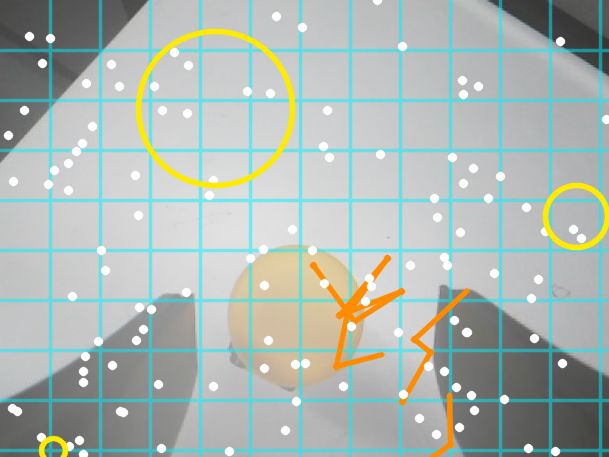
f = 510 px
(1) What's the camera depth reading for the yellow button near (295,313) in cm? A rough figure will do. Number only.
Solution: 14
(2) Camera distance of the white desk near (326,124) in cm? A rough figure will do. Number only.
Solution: 24
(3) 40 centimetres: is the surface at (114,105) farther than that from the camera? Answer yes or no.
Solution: No
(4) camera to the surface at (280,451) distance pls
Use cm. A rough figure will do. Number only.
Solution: 21
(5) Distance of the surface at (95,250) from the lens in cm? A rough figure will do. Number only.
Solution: 21
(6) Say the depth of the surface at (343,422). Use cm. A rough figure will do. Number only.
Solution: 21
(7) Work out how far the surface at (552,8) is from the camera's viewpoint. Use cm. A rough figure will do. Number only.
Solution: 26
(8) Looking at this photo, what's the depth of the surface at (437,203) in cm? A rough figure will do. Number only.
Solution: 24
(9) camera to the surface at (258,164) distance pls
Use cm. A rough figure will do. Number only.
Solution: 23
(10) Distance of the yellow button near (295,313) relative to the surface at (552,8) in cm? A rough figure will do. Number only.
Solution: 23
